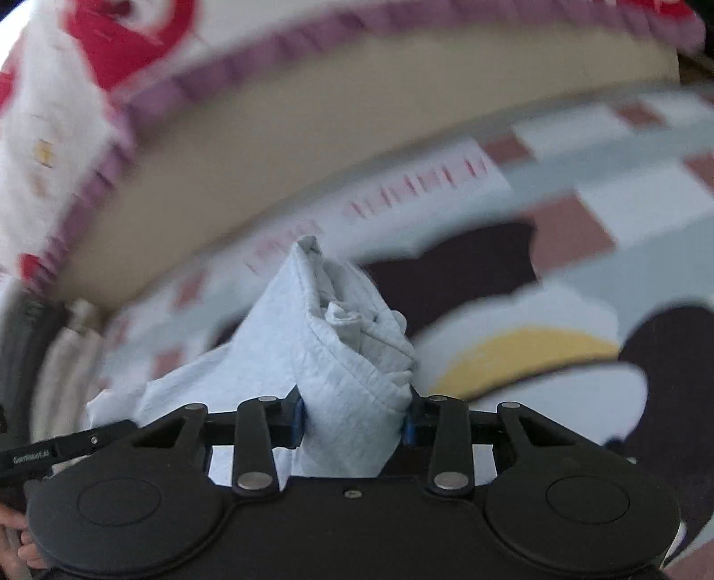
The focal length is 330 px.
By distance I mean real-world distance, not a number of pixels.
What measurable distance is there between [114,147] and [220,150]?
14.6 cm

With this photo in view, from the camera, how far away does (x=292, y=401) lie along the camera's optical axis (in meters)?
0.106

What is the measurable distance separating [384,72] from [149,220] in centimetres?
37.7

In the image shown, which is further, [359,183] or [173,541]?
[359,183]

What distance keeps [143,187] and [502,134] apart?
45.9cm

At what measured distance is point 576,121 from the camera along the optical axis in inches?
10.23

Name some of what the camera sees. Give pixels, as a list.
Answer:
- pale blue garment [339, 339]

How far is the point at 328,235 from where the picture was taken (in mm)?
333

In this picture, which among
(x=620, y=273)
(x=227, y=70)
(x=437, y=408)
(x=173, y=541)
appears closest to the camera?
(x=173, y=541)

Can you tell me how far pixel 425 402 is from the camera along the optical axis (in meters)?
0.100

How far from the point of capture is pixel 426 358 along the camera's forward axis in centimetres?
19.9

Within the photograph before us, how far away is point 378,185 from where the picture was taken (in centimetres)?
34.7

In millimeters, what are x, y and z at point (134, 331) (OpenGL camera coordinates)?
(-346, -37, -455)

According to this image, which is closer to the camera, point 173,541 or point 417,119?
point 173,541

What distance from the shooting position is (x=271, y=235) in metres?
0.394

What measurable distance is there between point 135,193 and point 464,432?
0.485 m

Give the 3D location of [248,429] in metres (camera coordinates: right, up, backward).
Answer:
(-0.025, -0.030, -0.077)

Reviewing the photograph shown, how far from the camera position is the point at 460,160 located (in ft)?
1.010
